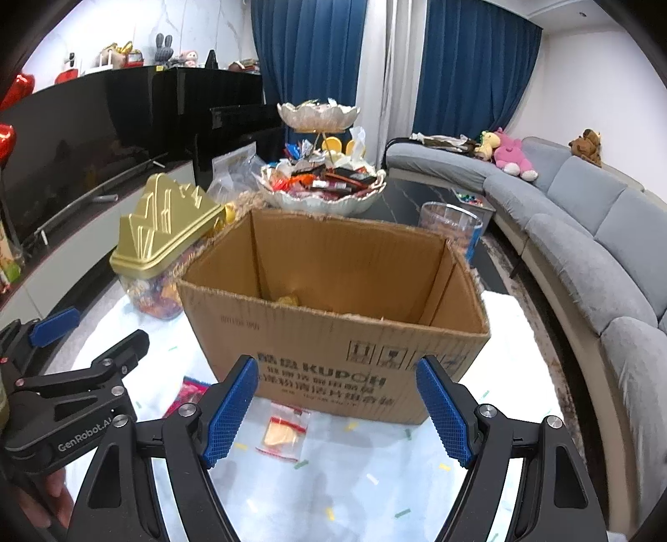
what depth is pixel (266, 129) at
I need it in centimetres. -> 196.5 centimetres
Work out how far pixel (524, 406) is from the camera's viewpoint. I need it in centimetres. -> 24.6 centimetres
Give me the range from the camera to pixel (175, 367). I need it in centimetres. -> 27.0 centimetres
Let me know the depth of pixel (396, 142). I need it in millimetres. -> 1877 millimetres
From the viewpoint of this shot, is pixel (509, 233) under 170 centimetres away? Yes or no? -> yes
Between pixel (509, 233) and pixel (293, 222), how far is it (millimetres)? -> 1432 millimetres
